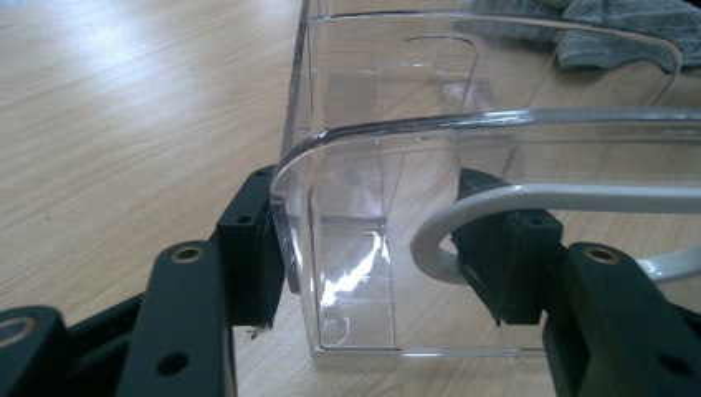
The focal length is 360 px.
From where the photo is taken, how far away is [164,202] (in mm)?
224

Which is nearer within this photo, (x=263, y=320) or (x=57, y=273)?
(x=263, y=320)

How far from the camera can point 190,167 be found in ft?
0.795

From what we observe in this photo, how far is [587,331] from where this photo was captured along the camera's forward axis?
6.1cm

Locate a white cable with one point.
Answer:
[579, 199]

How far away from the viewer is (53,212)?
21.5 centimetres

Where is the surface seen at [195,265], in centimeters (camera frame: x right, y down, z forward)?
(-3.1, 1.3, 7.1)

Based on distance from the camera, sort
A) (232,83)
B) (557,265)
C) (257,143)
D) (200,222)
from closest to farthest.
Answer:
(557,265), (200,222), (257,143), (232,83)

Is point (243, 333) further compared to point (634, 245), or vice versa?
point (634, 245)

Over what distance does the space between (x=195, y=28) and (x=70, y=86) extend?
124 millimetres

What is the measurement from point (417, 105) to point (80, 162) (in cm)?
25.0

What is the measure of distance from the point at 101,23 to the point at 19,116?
13.9 centimetres

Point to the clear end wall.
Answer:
(389, 166)

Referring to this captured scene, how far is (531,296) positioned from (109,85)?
0.337 metres

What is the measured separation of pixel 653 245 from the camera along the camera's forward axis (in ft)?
0.731

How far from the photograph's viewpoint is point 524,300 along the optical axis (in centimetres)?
8.3

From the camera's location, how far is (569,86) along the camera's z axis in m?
0.318

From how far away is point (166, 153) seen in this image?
249 millimetres

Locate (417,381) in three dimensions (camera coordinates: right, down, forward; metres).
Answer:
(0.032, 0.087, 0.170)
